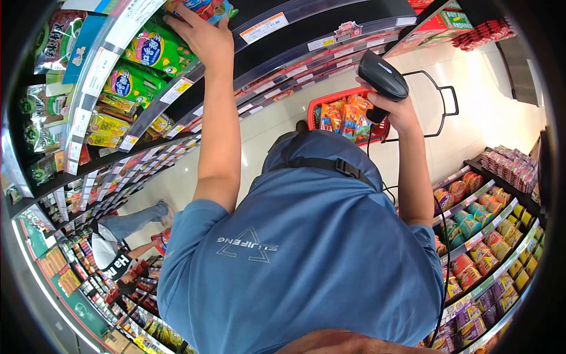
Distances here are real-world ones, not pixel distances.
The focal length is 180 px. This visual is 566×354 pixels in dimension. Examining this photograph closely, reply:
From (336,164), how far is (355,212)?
0.10 m

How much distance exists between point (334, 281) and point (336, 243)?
5.3 cm

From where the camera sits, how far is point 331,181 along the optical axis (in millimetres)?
292

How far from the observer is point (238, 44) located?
0.969 feet

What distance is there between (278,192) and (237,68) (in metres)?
0.52

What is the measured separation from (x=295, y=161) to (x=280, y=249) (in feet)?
0.66

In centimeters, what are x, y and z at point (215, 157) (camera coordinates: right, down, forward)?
(-11.0, -2.5, 31.4)

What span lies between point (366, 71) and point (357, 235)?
24.4 centimetres

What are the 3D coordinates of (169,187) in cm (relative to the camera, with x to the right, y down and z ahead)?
(-134.4, 19.2, 198.4)

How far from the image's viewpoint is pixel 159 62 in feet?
0.84

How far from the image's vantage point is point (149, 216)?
57.92 inches

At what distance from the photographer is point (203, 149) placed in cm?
32.0

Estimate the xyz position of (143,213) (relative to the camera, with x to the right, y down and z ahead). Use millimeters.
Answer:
(-1271, 398, 1349)

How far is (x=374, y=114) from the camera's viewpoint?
321mm

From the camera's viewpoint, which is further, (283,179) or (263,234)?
(283,179)

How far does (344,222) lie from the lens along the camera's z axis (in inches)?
9.20

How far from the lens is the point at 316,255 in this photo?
18.8 cm

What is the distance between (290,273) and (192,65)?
0.42 metres

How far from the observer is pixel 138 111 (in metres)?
0.39
